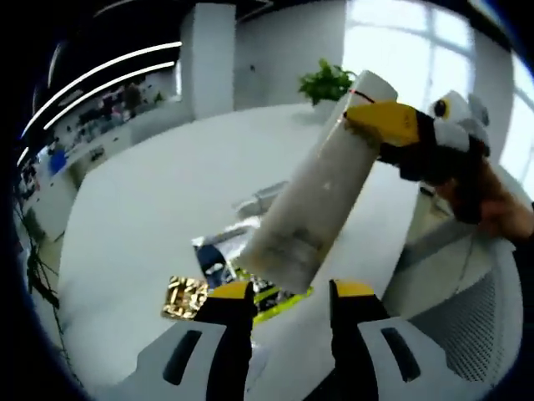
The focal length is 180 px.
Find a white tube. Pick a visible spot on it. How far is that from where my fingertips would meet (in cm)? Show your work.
Where the fingertips would meet: at (281, 275), depth ≈ 12.4 cm
White tube: at (289, 246), depth ≈ 11.4 cm
Forward = object depth - fingertip depth = 11.4 - 12.4 = -1.0 cm
Right of the fingertips ≈ 0.6 cm
Down from the fingertips ≈ -2.5 cm
Straight-line distance = √(forward² + right² + down²) = √((-1.0)² + 0.6² + (-2.5)²) = 2.8 cm
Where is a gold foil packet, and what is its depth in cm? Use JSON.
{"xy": [186, 296], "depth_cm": 18.3}
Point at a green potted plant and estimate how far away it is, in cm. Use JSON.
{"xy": [325, 87], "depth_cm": 76.9}
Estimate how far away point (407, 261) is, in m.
0.245
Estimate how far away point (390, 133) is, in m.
0.086
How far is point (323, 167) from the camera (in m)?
0.105
